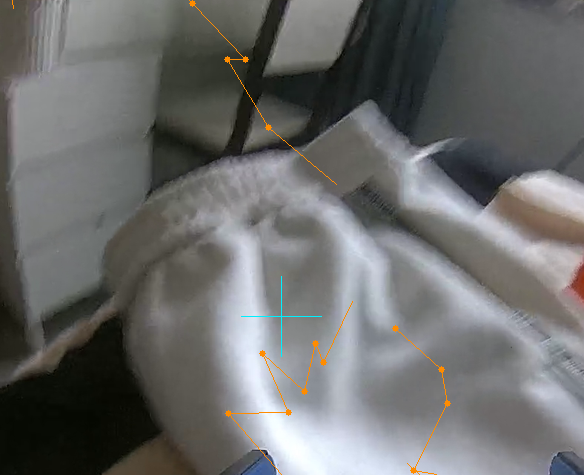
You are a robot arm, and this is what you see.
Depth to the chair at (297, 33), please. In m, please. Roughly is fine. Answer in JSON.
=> {"answer_m": 1.22}
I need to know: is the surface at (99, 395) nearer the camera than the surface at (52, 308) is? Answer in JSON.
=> {"answer": true}
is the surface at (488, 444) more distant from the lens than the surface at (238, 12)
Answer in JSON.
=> {"answer": false}
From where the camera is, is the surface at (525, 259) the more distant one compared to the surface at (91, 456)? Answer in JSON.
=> {"answer": true}
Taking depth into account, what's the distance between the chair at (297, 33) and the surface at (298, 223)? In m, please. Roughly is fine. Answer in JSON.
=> {"answer_m": 1.01}
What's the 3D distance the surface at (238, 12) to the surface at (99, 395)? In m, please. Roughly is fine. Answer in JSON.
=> {"answer_m": 1.18}
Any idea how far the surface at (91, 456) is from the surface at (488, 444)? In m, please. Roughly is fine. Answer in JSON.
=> {"answer_m": 0.19}
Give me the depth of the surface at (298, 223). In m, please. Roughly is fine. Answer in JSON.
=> {"answer_m": 0.32}
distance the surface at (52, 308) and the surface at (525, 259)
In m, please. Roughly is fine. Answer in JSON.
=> {"answer_m": 1.12}
